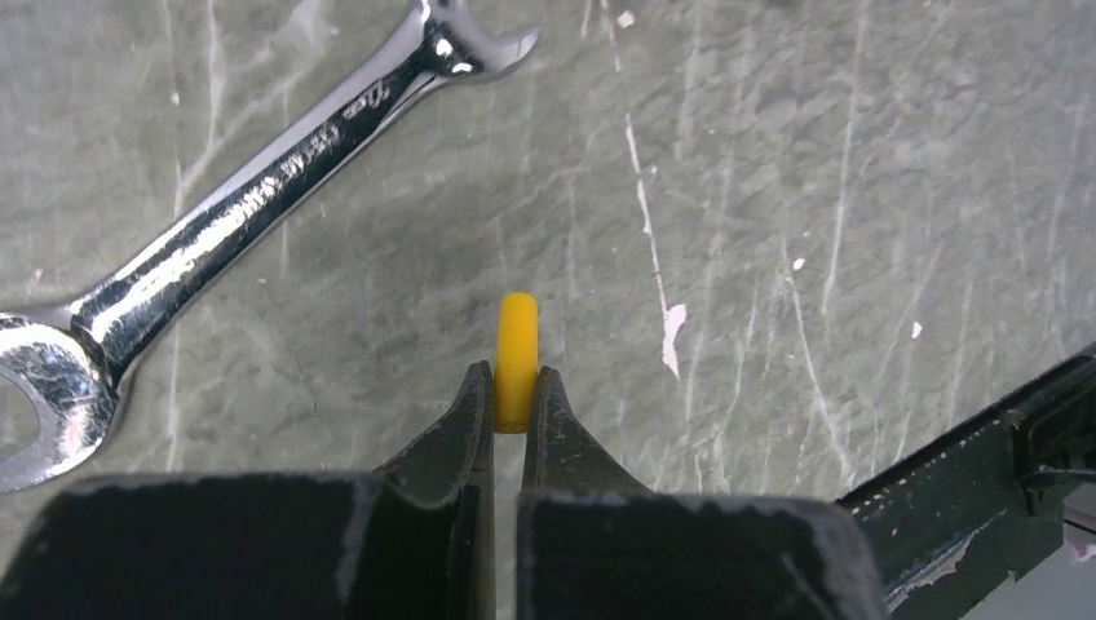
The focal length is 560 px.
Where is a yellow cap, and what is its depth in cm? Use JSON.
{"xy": [515, 355], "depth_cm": 14.4}
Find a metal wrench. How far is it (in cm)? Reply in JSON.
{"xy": [74, 342], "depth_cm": 15.2}
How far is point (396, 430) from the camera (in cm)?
19.8
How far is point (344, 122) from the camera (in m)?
0.18
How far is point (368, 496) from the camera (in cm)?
3.5
